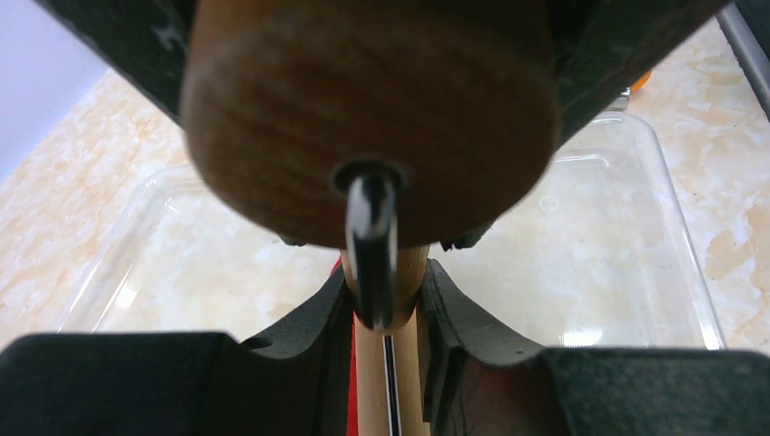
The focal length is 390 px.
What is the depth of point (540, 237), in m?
0.224
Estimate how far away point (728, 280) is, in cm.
18.4
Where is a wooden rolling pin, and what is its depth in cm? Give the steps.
Pixel: (363, 118)
Edges: (182, 124), (557, 124)
Size in the image = 557 - 182 = 375 px
True size ≈ 4.5 cm
Depth = focal length · true size / size in the image = 390 · 4.5 / 375 = 4.7 cm
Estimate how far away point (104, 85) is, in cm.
53.0
